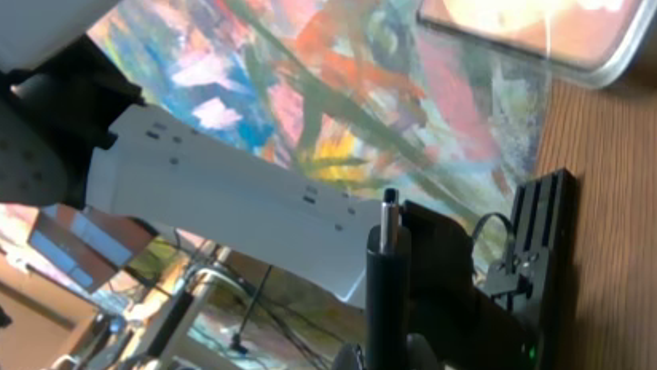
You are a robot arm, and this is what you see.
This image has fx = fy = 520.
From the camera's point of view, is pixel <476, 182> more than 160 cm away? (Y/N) N
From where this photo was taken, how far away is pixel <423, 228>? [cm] 35.6 cm
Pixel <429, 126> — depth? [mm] 1055 mm
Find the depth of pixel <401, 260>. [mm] 85 mm
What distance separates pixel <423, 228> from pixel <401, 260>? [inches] 10.9 in
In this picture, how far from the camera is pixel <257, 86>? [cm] 118.4 cm
